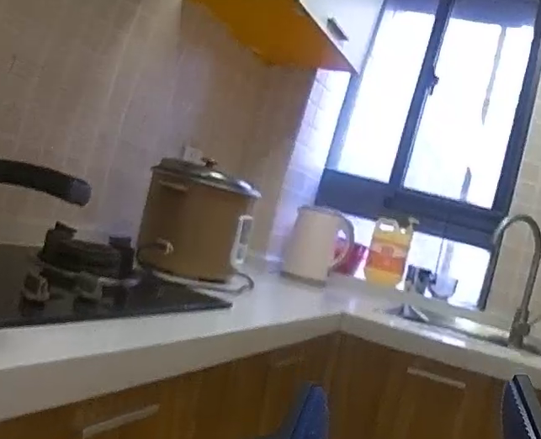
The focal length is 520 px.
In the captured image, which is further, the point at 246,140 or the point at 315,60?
the point at 246,140

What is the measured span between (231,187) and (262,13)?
0.516 metres

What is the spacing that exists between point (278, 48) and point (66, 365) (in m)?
1.341

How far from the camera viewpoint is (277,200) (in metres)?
1.720

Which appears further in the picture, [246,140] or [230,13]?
[246,140]

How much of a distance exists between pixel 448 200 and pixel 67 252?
136.8 centimetres

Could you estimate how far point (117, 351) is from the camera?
0.551 metres

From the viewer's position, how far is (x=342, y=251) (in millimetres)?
1669

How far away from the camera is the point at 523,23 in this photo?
1752mm

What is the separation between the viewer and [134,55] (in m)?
1.244

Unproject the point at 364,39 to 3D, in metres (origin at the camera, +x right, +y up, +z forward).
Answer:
(0.281, 0.590, 1.605)

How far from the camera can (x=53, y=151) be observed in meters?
1.097

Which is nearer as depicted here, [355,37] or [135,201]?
[135,201]

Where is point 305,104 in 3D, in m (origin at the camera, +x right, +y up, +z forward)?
(0.108, 0.386, 1.723)

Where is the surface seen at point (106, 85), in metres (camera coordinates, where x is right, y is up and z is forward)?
(-0.412, 0.322, 1.189)

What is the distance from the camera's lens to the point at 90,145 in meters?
1.195

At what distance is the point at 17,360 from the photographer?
434 mm

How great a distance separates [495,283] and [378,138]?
2.366ft

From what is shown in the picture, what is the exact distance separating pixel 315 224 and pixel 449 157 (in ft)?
1.942

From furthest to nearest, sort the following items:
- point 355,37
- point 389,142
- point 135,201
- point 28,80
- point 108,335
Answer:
point 389,142
point 355,37
point 135,201
point 28,80
point 108,335

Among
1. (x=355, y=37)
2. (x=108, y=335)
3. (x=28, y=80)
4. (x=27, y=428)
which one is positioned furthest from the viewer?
(x=355, y=37)

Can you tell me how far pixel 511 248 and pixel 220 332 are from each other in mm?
1229

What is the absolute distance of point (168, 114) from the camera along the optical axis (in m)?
1.421
